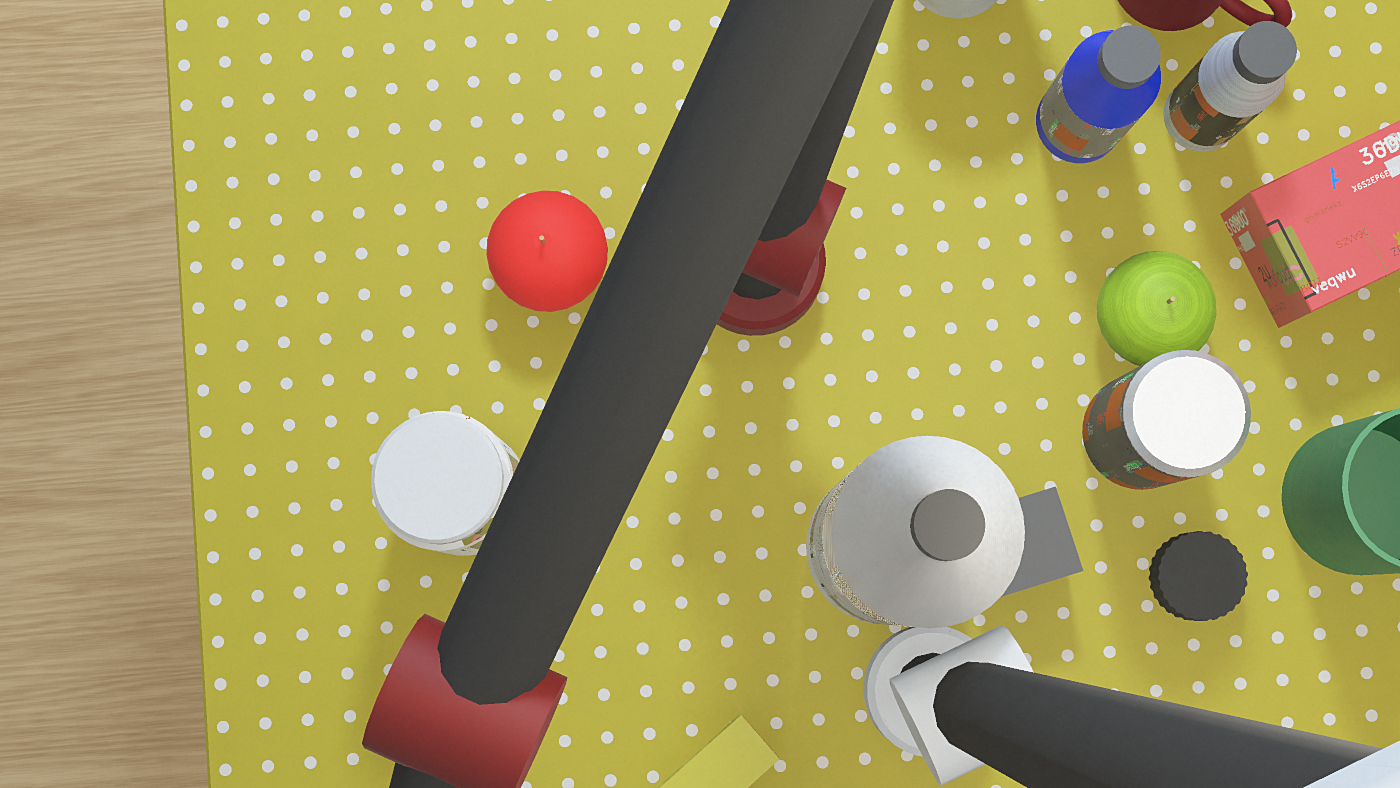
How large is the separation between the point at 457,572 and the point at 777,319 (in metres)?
0.232

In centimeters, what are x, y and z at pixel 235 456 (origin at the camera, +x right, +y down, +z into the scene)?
(-26.6, 3.6, 116.8)

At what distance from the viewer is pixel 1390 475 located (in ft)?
3.816

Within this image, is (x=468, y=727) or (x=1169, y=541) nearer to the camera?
(x=468, y=727)

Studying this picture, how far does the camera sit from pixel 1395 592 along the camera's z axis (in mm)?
1160

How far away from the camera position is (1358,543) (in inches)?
41.83

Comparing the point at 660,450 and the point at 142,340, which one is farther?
the point at 142,340

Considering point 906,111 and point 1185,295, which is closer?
point 1185,295

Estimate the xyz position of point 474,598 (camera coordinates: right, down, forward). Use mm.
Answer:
(-90, 81, 809)

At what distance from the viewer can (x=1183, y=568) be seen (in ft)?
3.731

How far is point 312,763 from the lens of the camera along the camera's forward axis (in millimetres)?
1150

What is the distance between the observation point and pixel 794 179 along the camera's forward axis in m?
0.932

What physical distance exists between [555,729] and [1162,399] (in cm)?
38.5

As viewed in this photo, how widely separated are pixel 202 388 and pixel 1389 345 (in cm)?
68.5

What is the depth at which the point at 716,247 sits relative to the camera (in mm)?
743

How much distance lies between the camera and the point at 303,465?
1168 mm

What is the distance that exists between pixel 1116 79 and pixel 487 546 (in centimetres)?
44.2
